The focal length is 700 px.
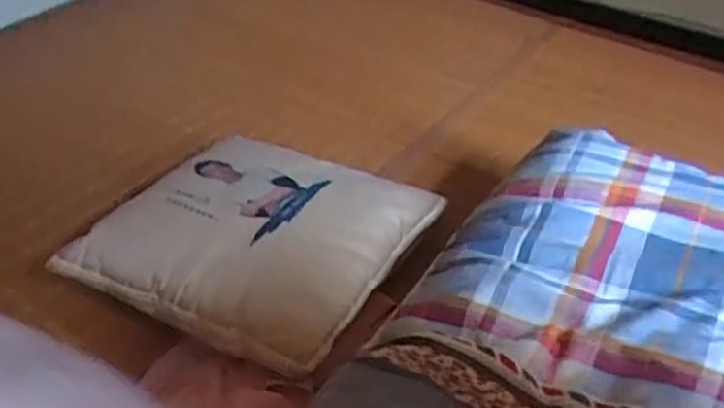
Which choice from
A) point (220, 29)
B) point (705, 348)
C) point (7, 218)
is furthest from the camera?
point (220, 29)

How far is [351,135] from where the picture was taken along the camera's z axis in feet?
3.768

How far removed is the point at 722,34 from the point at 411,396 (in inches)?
68.28

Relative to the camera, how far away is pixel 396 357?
0.610 m

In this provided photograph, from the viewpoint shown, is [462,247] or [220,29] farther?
[220,29]

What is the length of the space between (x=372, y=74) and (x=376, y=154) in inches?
5.46

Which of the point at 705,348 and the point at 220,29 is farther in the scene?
the point at 220,29

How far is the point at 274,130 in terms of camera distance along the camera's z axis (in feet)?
4.519

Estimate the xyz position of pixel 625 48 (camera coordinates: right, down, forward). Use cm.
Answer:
(46.0, -27.2, 121.6)

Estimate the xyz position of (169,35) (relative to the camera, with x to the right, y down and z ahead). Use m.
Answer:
(-0.381, -0.333, 1.376)

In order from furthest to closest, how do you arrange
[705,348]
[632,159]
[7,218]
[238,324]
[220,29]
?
1. [220,29]
2. [7,218]
3. [632,159]
4. [238,324]
5. [705,348]

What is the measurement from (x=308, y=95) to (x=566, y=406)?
0.833m

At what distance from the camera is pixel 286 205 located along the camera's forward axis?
0.818m

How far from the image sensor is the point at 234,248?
76.5 centimetres

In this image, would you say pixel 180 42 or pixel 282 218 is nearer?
pixel 282 218

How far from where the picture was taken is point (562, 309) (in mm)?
645

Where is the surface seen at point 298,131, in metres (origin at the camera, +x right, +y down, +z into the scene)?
(-0.119, -0.136, 1.306)

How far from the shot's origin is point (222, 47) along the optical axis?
136.5 cm

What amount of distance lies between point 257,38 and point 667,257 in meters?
0.890

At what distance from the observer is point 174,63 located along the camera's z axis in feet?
4.556

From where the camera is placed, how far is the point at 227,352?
73.6 centimetres

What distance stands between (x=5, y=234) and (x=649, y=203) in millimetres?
884

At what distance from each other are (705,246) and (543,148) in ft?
0.758
